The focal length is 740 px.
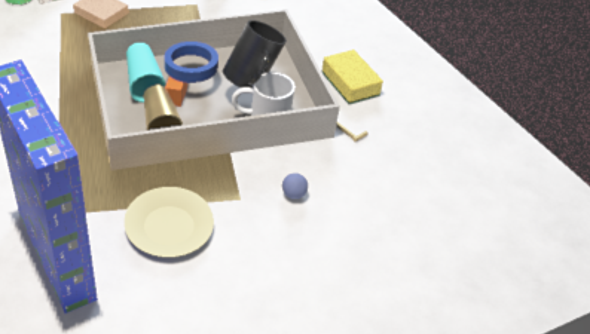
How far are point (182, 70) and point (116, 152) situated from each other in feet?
0.697

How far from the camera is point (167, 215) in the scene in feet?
3.875

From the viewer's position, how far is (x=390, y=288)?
1142 mm

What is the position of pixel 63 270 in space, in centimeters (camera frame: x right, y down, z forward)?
(-31.0, 14.1, 97.4)

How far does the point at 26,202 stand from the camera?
3.342 feet

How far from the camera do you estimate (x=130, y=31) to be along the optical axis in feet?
4.594

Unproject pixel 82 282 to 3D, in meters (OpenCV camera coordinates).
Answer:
(-0.295, 0.162, 1.016)

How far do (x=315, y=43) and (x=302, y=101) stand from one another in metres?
0.191

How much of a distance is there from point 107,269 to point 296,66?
58.4 centimetres

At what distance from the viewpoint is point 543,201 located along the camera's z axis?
1.300 m

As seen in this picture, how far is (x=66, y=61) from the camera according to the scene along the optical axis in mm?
1429

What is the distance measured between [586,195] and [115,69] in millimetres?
859

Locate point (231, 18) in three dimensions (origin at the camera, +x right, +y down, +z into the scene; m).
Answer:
(-0.126, -0.293, 1.456)

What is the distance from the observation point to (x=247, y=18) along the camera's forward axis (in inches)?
57.82

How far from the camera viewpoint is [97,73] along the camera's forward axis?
1298 millimetres

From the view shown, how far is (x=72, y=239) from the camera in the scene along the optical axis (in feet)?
3.093
